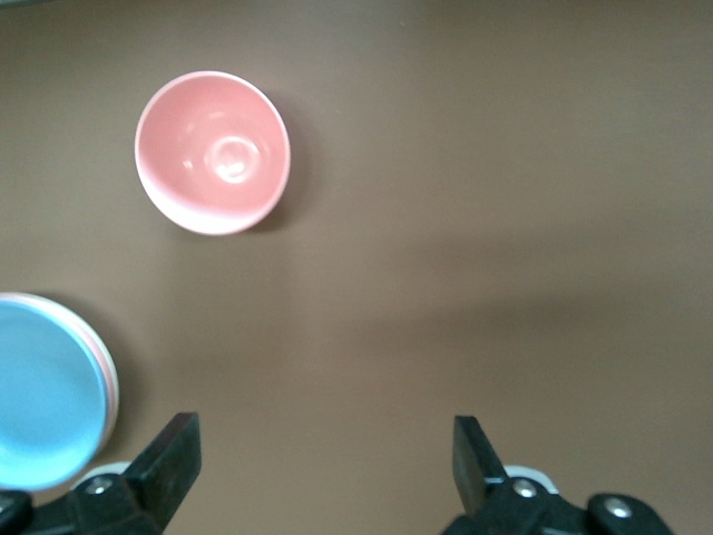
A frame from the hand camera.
Looking at this photo, what's the depth of the blue plate near (39, 390)? Report lengths in centimeters. A rough figure will do. 45
How much distance lies between the blue plate near (39, 390) and the surface at (304, 301), point to point? Report lengths in centimeters. A rough figure will do. 30
Find the depth of the surface at (673, 376). Report lengths in centimeters. A rough figure will do. 43
Please tell me the depth of the surface at (621, 383) as seen from the camera. Report lengths in centimeters. A rough figure will do. 44
Could you tell me how far apart the surface at (21, 278) and the surface at (654, 117) really are? Report lengths in centimeters. A rough figure will do. 65
